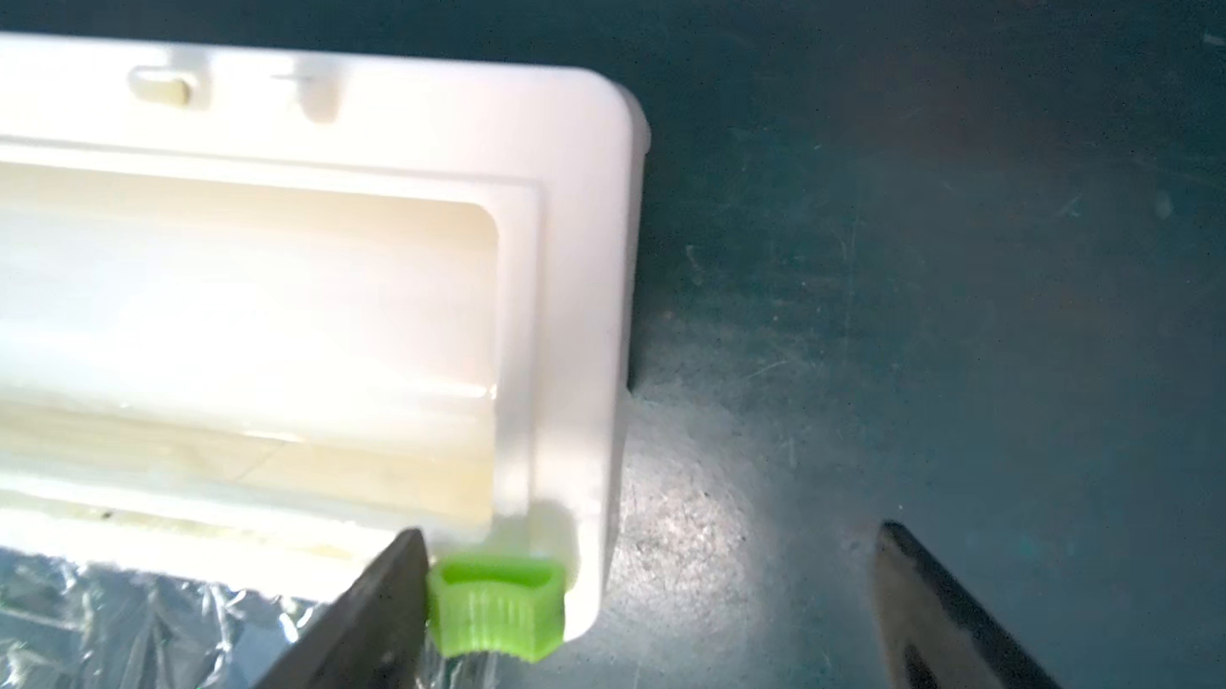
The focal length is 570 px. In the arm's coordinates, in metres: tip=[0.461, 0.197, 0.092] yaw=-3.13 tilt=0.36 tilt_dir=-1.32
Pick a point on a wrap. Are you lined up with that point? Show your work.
Wrap: pixel (41, 668)
Where the gripper would land: (661, 408)
Offset right in the image ~ -0.213 m
Offset up in the image ~ -0.093 m
Image right, in the arm's axes = (cos(yaw), sin(yaw)) = (cos(-3.13), sin(-3.13)) = (-1.000, -0.012)
Image up, in the arm's axes = (-sin(yaw), cos(yaw)) = (0.012, -1.000)
Move = offset right * image right + offset up * image up = -0.213 * (-1.000, -0.012) + (-0.093) * (0.012, -1.000) = (0.212, 0.096) m
Target = tip + move = (0.461, 0.197) + (0.212, 0.096) = (0.673, 0.293) m
Length of the move = sqrt(0.212**2 + 0.096**2) = 0.233 m
Lined up (within 0.02 m)? 0.233 >= 0.02, so no
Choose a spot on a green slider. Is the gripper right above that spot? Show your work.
Green slider: pixel (499, 606)
Where the gripper would land: (661, 408)
Offset right in the image ~ -0.023 m
Offset up in the image ~ -0.004 m
Image right, in the arm's axes = (cos(yaw), sin(yaw)) = (cos(-3.13), sin(-3.13)) = (-1.000, -0.012)
Image up, in the arm's axes = (-sin(yaw), cos(yaw)) = (0.012, -1.000)
Move = offset right * image right + offset up * image up = -0.023 * (-1.000, -0.012) + (-0.004) * (0.012, -1.000) = (0.023, 0.004) m
Target = tip + move = (0.461, 0.197) + (0.023, 0.004) = (0.484, 0.201) m
Length of the move = sqrt(0.023**2 + 0.004**2) = 0.023 m
Lined up (within 0.02 m)? 0.023 >= 0.02, so no
